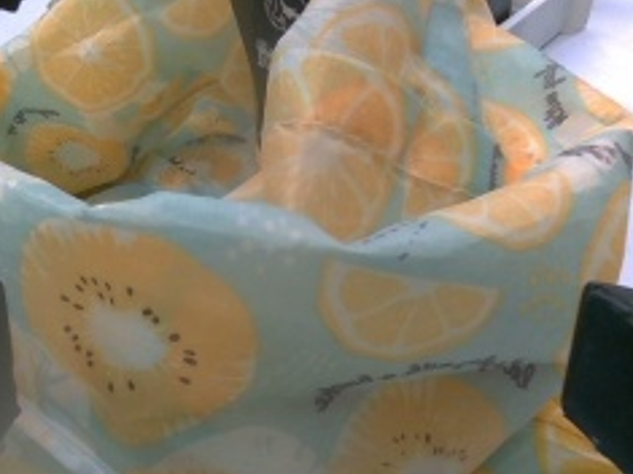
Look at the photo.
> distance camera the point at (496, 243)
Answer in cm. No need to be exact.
around 11cm
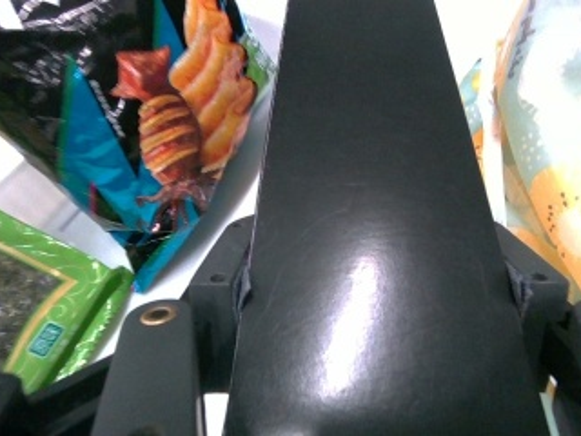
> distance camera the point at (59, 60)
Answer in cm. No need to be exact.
around 14cm
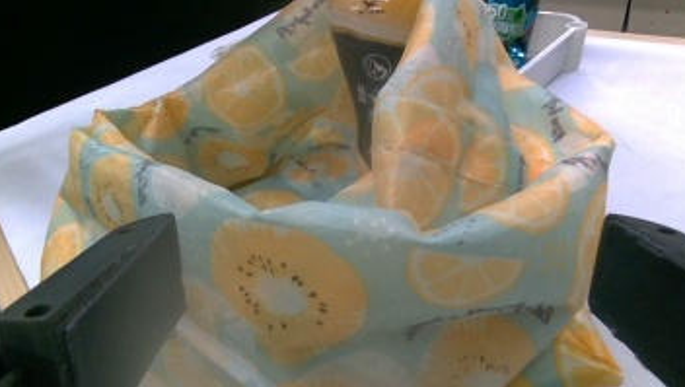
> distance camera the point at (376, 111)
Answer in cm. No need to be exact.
around 13cm
